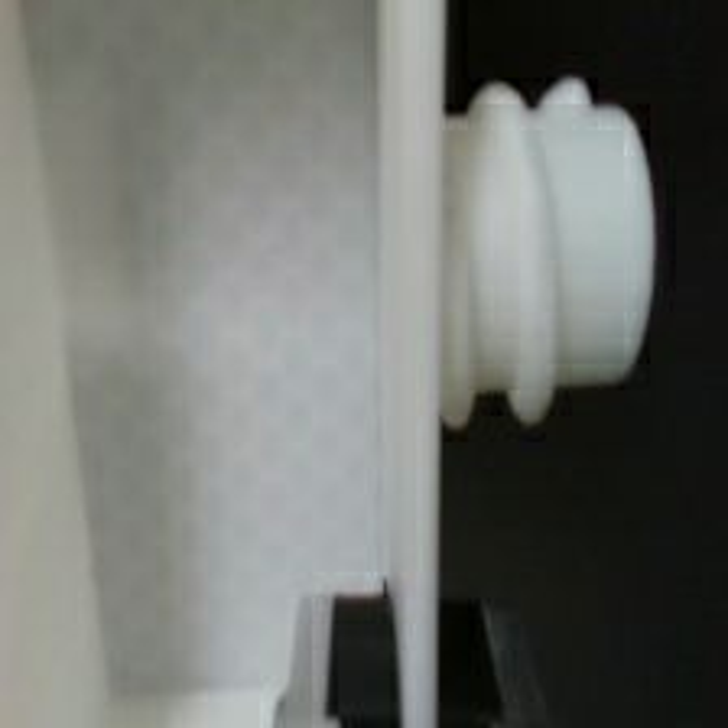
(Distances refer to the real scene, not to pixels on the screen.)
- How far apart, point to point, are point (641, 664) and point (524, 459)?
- approx. 4.2 centimeters
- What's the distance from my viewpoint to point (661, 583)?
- approx. 11.4 centimeters
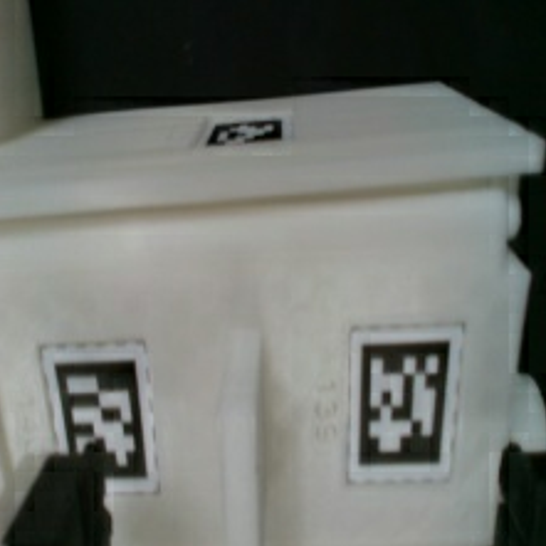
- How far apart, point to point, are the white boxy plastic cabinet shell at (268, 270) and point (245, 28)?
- approx. 6.2 centimeters
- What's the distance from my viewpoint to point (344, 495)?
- approx. 10.1 centimeters
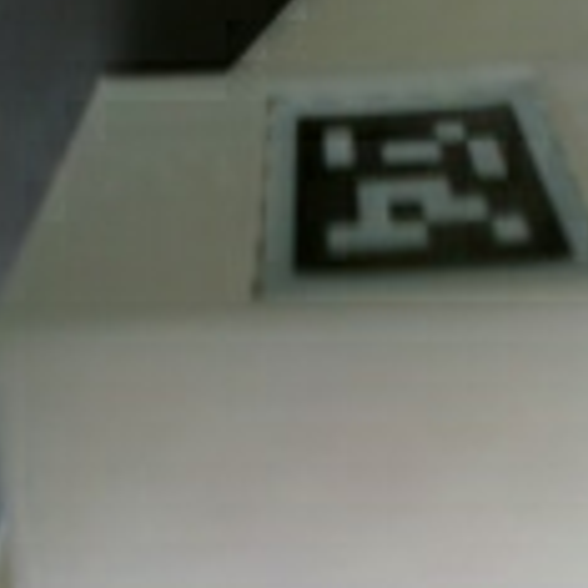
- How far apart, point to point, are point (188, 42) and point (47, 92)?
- approx. 3.7 centimeters
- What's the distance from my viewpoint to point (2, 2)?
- approx. 20.8 centimeters
